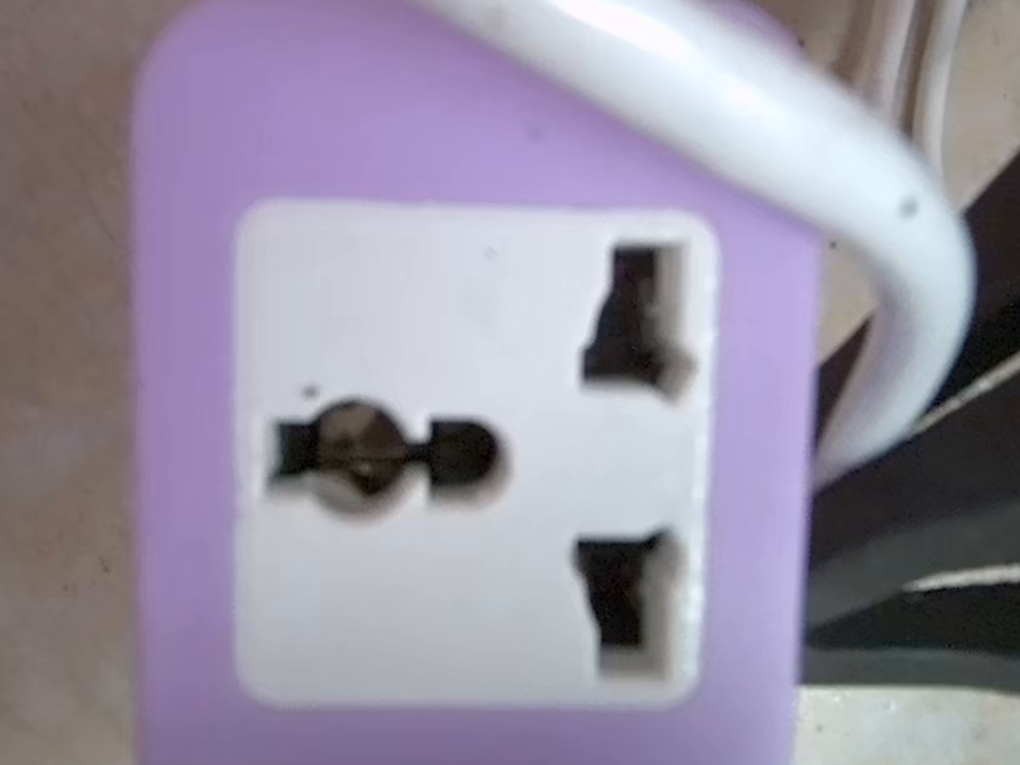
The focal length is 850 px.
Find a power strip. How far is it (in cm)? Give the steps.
Location: (478, 351)
Endpoints: (140, 561), (801, 561)
Size in the image = 801 - 140 = 661 px
Actual size ~ 4.8 cm
Distance from the camera = focal length * actual size / size in the image = 850 * 4.8 / 661 = 6.2 cm
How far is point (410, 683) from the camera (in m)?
0.062
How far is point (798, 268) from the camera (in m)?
0.061
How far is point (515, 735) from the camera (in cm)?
6.3
